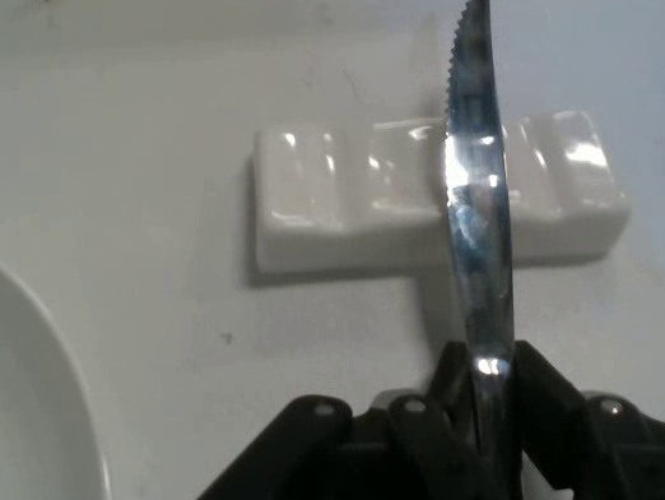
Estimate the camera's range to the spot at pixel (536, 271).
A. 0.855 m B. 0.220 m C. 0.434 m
B
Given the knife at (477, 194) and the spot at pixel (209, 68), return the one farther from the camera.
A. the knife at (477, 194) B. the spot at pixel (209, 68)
B
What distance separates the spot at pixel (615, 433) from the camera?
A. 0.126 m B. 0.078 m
A
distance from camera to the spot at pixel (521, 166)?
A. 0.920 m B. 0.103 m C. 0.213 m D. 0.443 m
C
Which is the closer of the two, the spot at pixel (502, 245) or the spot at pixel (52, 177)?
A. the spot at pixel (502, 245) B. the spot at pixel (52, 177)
A
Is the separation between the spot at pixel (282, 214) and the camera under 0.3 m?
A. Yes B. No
A
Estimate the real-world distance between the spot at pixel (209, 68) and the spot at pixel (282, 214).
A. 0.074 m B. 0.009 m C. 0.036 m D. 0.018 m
A
